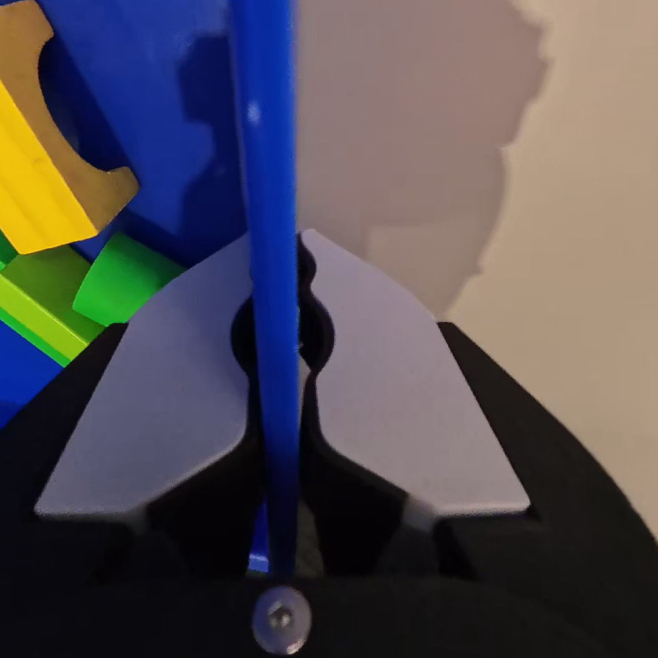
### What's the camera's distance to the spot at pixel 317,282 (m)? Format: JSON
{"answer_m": 0.108}

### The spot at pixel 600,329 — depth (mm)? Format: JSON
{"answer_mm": 180}

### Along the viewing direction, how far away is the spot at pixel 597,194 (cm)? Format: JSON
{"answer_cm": 14.7}

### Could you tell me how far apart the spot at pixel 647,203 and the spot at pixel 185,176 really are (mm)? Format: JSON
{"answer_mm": 135}

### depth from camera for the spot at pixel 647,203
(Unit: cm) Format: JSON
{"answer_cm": 14.7}

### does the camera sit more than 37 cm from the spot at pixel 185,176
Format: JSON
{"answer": false}

